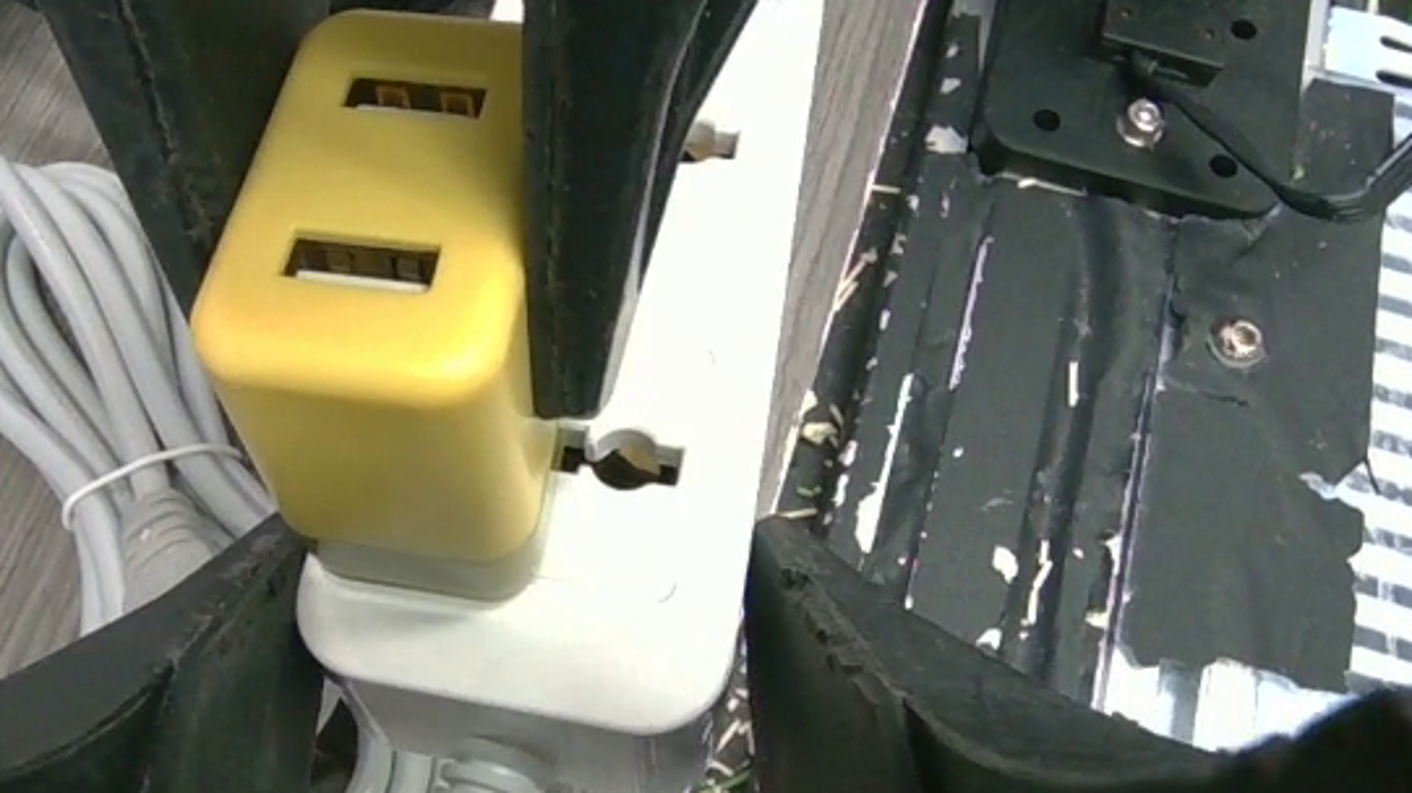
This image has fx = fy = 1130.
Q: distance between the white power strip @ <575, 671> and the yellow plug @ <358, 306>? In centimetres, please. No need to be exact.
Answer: About 5 cm.
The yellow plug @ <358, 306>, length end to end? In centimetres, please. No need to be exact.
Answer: About 6 cm.
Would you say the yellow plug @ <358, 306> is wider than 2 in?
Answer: No.
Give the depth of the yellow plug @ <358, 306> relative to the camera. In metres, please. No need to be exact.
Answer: About 0.09 m.
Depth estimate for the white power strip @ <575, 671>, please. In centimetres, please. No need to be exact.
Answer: About 11 cm.
